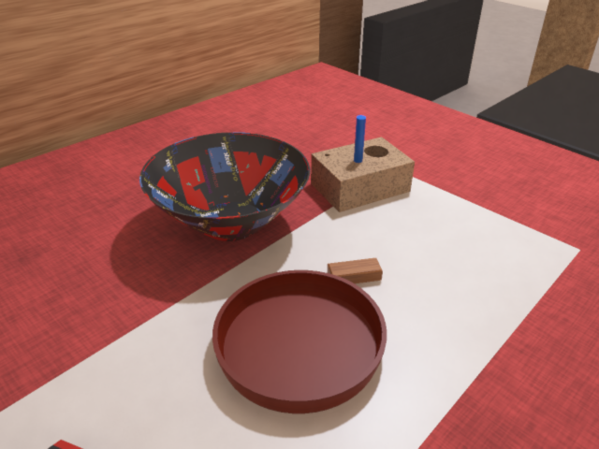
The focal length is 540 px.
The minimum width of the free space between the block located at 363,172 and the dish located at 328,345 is 0.135 metres.
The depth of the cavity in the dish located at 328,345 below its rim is 0.020 metres.
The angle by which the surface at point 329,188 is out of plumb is 0°.
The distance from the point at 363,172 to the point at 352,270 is 0.147 metres.
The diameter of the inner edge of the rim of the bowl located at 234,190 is 0.175 metres.
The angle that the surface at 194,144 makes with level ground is 61°.
